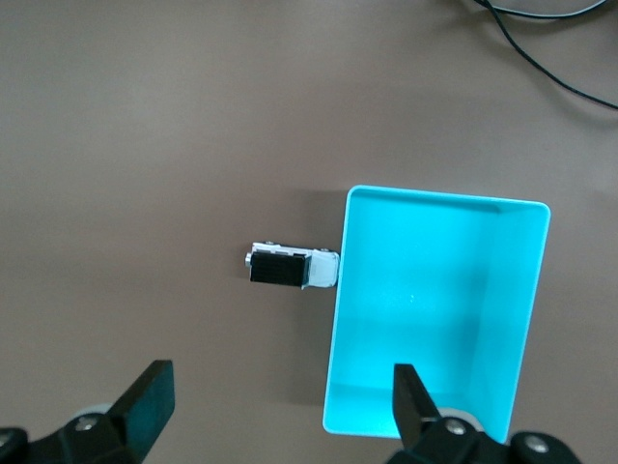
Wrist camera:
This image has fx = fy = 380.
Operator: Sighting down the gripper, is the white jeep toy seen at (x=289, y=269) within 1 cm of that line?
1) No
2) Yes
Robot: 1)
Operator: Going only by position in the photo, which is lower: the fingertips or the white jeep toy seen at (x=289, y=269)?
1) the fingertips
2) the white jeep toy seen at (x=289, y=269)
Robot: 1)
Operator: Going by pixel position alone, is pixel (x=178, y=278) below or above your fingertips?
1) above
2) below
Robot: 1)
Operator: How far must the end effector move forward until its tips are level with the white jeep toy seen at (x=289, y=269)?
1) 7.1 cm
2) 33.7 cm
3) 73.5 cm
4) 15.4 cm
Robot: 2)
